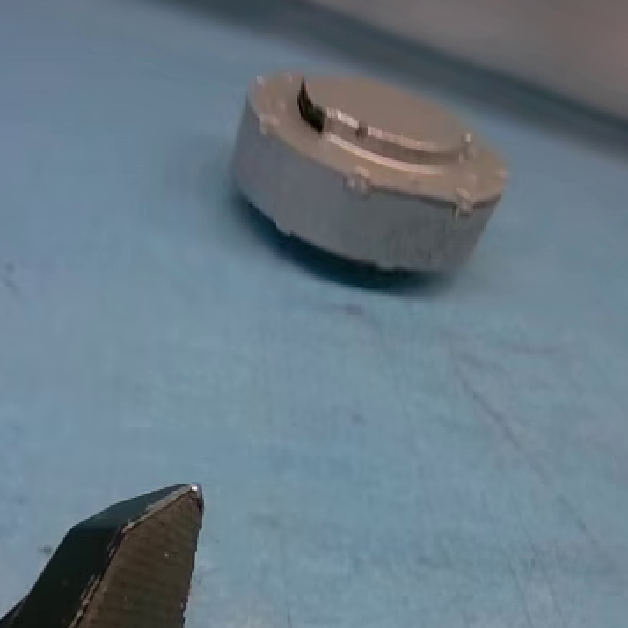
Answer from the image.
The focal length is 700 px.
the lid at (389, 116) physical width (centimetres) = 8.7
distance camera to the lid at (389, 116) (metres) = 0.225
